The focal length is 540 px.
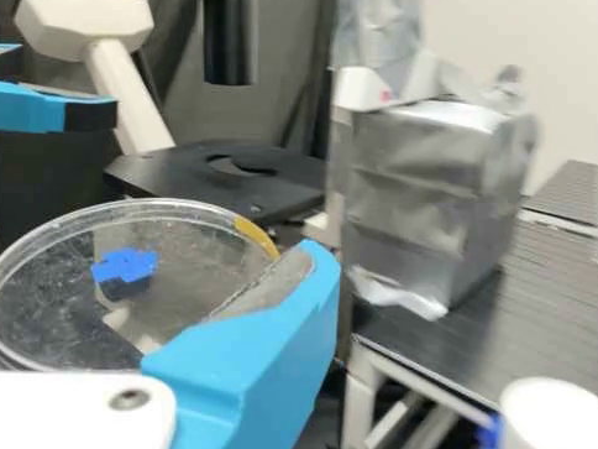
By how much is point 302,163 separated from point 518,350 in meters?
0.273

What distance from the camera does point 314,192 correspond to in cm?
43.7

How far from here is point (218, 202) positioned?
0.406 m

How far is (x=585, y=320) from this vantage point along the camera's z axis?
0.328 m

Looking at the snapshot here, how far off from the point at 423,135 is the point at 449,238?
0.062 m

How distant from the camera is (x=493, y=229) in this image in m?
0.345

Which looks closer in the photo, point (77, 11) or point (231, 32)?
point (231, 32)

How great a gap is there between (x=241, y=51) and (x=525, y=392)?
1.072 ft

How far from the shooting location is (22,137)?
96.6cm

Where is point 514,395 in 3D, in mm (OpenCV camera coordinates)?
(80, 63, 204)

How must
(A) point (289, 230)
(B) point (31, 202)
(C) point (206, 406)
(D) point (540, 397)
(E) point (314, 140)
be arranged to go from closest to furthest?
(C) point (206, 406)
(D) point (540, 397)
(A) point (289, 230)
(B) point (31, 202)
(E) point (314, 140)

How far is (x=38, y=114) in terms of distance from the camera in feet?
1.394

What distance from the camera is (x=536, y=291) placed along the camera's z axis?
359 millimetres

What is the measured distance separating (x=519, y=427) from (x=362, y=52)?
20.8 cm

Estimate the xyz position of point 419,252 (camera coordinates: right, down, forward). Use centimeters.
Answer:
(7.4, 1.7, 33.0)

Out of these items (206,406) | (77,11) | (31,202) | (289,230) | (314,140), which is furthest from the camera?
(314,140)

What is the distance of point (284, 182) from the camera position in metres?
0.458

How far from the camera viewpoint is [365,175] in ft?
1.116

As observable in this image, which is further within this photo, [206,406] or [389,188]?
[389,188]

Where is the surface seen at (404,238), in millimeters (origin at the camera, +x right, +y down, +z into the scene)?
(66, 8, 334)

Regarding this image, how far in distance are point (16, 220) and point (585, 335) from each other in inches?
38.81

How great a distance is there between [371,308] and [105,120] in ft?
0.917

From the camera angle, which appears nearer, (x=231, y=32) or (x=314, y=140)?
(x=231, y=32)
